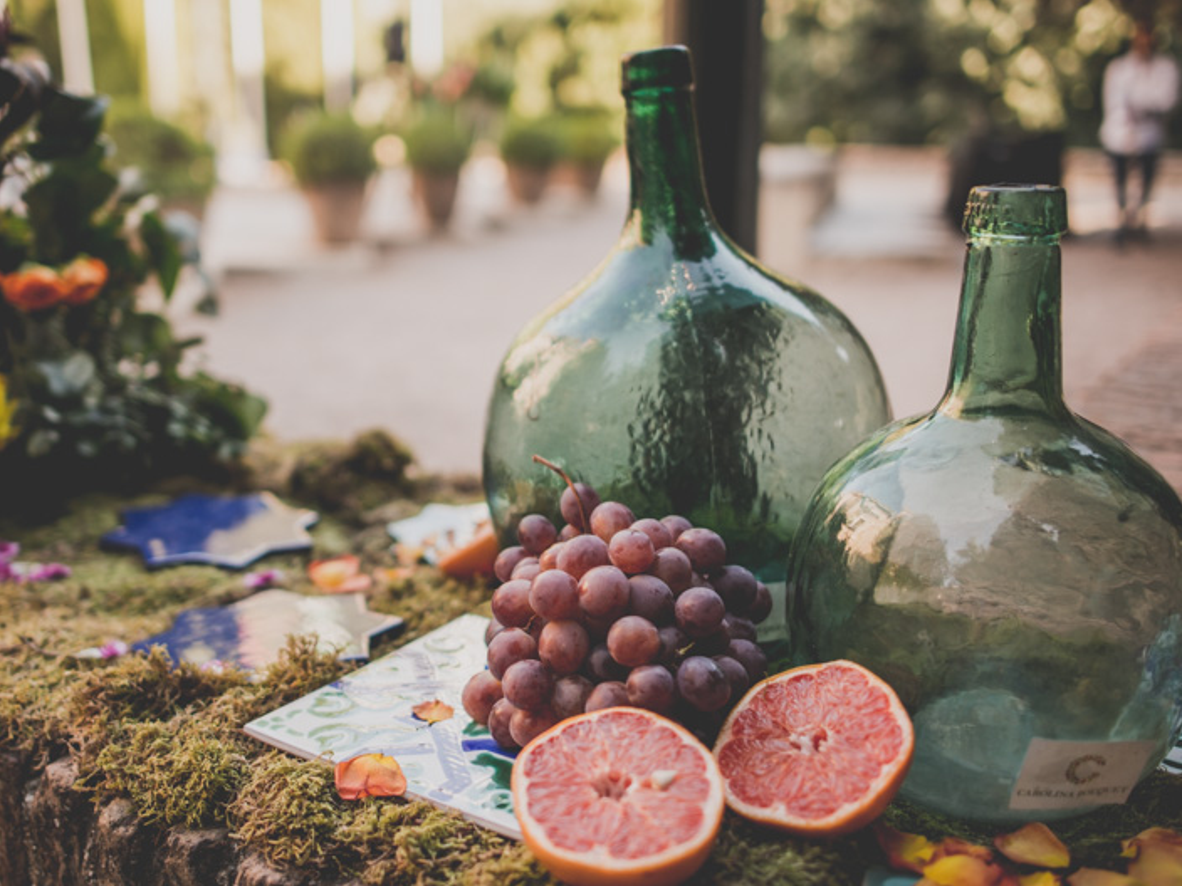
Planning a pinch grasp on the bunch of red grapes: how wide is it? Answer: Just about 14.5 cm.
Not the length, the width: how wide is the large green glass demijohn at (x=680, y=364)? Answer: 21.3 cm, roughly.
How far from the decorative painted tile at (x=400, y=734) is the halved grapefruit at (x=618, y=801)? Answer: That's roughly 17.3 cm.
